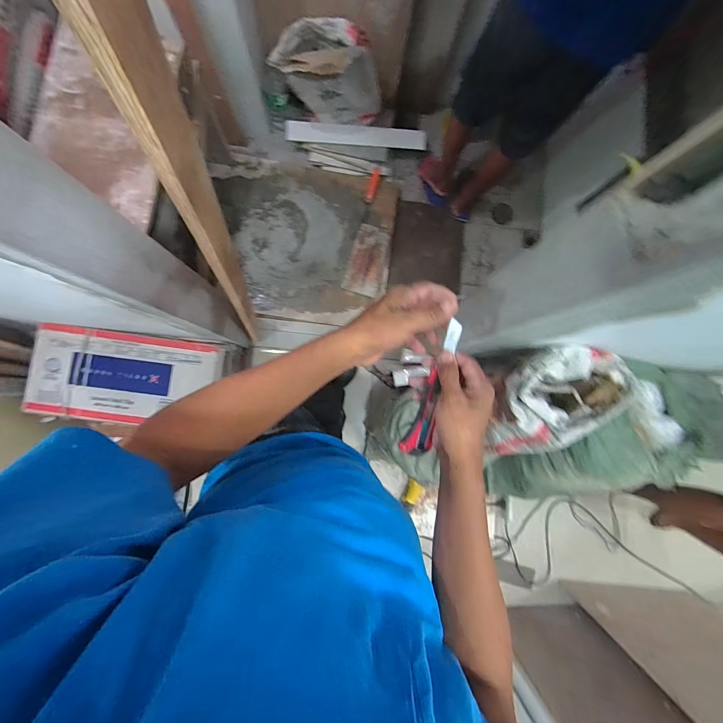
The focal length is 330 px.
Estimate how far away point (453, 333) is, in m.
0.41
